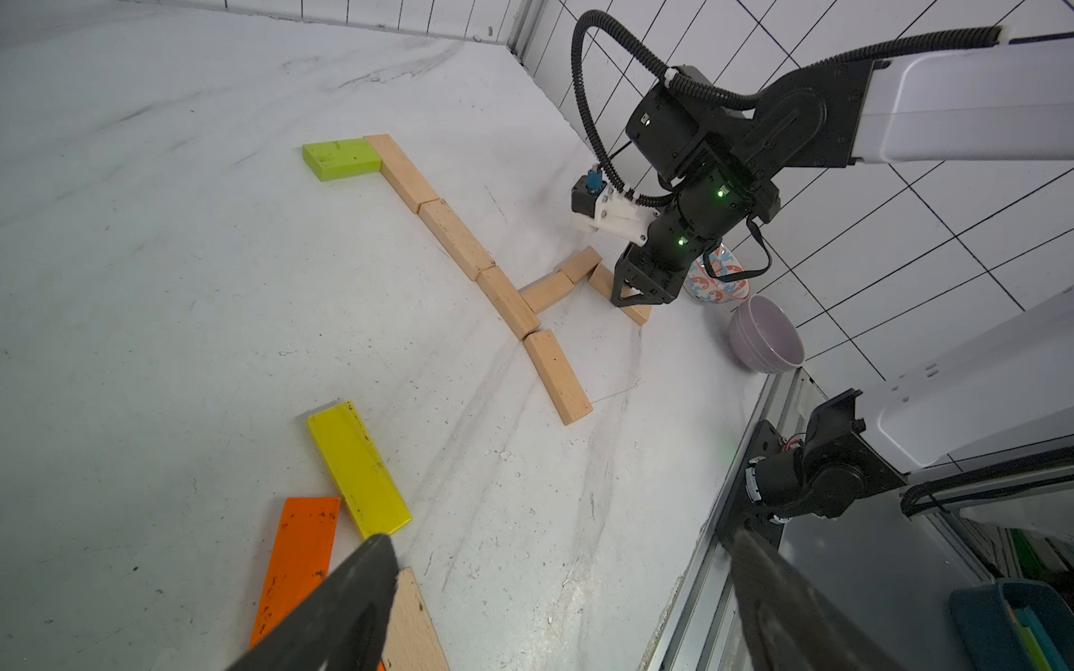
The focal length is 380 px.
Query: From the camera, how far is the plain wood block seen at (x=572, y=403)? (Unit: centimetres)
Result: 36.0 centimetres
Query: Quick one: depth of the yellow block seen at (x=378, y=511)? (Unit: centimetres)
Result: 24.0 centimetres
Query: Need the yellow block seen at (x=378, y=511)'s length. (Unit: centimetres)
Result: 8.6 centimetres
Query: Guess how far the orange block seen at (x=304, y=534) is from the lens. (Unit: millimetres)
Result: 217 millimetres
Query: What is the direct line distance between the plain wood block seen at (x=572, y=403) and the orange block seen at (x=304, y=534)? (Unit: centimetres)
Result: 22.1 centimetres
